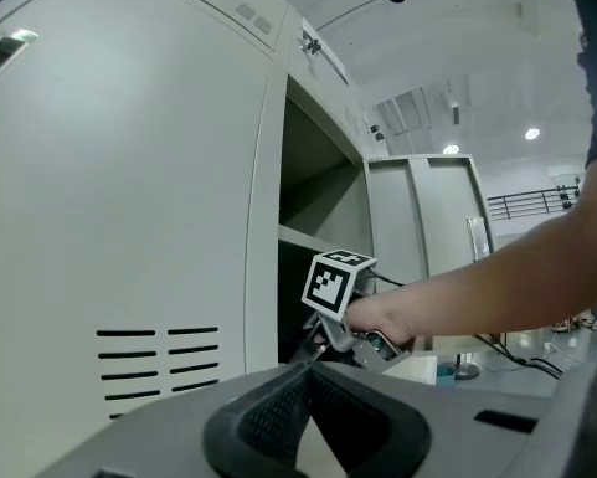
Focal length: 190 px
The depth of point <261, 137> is 6.5 in.
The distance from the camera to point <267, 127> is 6.9 in.
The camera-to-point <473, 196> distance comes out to 12.1 in.
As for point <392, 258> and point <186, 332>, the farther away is point <392, 258>.
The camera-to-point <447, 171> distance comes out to 13.4 in.
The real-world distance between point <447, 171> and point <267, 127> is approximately 15.5 in.
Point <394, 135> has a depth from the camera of 182.7 in.
